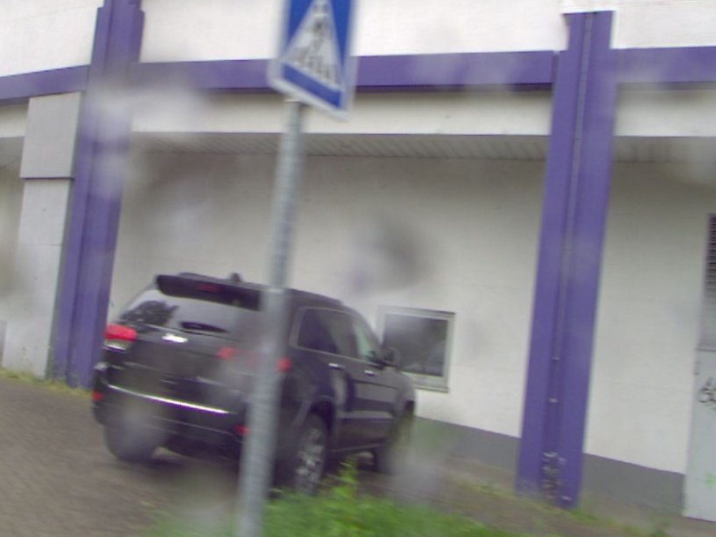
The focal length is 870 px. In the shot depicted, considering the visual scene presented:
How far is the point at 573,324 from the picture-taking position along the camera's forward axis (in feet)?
34.2

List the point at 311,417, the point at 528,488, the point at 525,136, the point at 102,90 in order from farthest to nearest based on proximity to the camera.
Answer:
the point at 102,90 → the point at 525,136 → the point at 528,488 → the point at 311,417

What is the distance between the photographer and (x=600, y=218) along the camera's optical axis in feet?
34.4

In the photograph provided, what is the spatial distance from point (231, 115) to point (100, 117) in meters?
2.11

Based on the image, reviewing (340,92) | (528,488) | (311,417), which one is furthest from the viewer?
(528,488)

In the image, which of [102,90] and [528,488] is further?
[102,90]

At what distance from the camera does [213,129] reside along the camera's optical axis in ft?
41.7

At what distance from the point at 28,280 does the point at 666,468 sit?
31.8ft

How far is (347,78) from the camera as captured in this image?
4935 millimetres

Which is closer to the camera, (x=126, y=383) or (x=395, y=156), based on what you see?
(x=126, y=383)

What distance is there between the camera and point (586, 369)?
33.8 ft

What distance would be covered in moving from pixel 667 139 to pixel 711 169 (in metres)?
1.84

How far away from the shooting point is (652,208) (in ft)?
40.9

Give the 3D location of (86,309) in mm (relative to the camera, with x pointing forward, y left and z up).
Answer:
(12630, 4067, -594)

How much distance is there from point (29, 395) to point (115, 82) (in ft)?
15.7

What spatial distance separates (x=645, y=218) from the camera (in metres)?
12.4

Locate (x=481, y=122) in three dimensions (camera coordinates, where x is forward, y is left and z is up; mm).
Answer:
(11426, -1538, 1791)

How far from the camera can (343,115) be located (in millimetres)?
4912

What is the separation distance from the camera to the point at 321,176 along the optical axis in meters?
14.0

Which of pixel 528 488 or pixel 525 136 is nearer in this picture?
pixel 528 488

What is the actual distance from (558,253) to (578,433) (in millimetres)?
2008

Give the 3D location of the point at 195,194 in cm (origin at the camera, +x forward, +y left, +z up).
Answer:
(1479, 282, 124)

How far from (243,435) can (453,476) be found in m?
5.08
